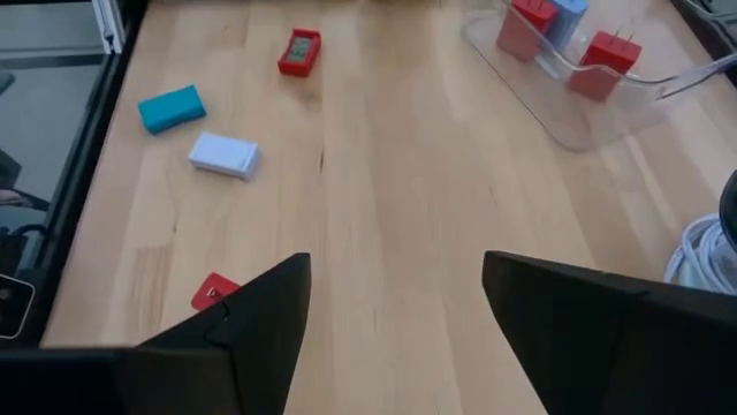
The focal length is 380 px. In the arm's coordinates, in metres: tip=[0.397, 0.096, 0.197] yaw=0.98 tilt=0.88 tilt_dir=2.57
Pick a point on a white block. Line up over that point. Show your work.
White block: at (223, 155)
Where the gripper would land: (388, 364)
Offset right in the picture ≈ -0.158 m
Offset up in the picture ≈ 0.187 m
Picture right, in the arm's axes = (cos(yaw), sin(yaw)) = (cos(0.98), sin(0.98)) = (0.557, 0.830)
Picture up, in the arm's axes = (-sin(yaw), cos(yaw)) = (-0.830, 0.557)
Move = offset right × picture right + offset up × picture up = -0.158 × (0.557, 0.830) + 0.187 × (-0.830, 0.557) = (-0.243, -0.027) m
Goal = tip + move = (0.397, 0.096) + (-0.243, -0.027) = (0.154, 0.069) m
Length of the move = √((-0.243)² + (-0.027)²) = 0.244 m
Lined up before the move (within 0.02 m)? 0.244 ≥ 0.02, so no
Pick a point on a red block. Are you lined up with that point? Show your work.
Red block: at (613, 52)
Where the gripper would land: (388, 364)
Offset right in the picture ≈ 0.233 m
Offset up in the picture ≈ 0.285 m
Picture right, in the arm's axes = (cos(yaw), sin(yaw)) = (cos(0.98), sin(0.98)) = (0.557, 0.830)
Picture up, in the arm's axes = (-sin(yaw), cos(yaw)) = (-0.830, 0.557)
Move = offset right × picture right + offset up × picture up = 0.233 × (0.557, 0.830) + 0.285 × (-0.830, 0.557) = (-0.107, 0.352) m
Goal = tip + move = (0.397, 0.096) + (-0.107, 0.352) = (0.290, 0.448) m
Length of the move = √((-0.107)² + 0.352²) = 0.368 m
Lined up (within 0.02 m)? 0.368 ≥ 0.02, so no
